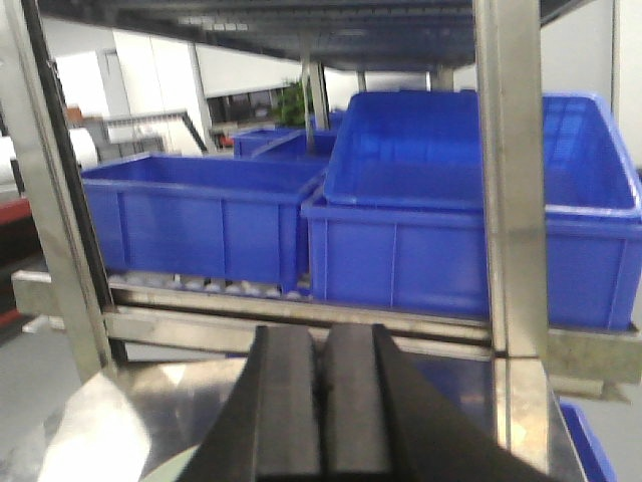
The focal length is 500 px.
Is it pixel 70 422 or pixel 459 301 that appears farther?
pixel 459 301

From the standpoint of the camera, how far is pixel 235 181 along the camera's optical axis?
41.95 inches

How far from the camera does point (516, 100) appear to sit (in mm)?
552

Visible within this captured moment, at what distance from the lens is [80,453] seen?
534 mm

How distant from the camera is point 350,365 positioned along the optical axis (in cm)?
9.9

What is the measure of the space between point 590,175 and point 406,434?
0.947 meters

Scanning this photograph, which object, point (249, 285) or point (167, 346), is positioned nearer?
point (167, 346)

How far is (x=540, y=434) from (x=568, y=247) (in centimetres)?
24.5

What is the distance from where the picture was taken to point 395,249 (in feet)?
2.298

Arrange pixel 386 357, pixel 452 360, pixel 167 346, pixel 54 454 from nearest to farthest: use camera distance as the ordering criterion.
1. pixel 386 357
2. pixel 54 454
3. pixel 452 360
4. pixel 167 346

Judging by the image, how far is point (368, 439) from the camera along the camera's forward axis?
3.16 inches

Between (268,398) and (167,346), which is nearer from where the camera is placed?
(268,398)

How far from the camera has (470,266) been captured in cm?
67.9

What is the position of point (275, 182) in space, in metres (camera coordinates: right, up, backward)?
(-0.094, 0.088, -1.037)

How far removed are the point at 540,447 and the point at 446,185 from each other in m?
0.517

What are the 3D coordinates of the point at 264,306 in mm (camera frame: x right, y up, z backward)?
(-84, -123, -740)

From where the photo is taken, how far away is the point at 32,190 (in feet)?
2.269

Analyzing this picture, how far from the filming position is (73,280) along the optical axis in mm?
718

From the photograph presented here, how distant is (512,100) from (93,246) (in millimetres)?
609

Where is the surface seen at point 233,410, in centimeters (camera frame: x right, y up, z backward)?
(-1.5, -3.2, -8.6)

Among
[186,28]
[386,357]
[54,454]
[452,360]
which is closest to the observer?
[386,357]

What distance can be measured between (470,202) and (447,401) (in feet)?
1.952

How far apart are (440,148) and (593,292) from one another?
39.7 cm
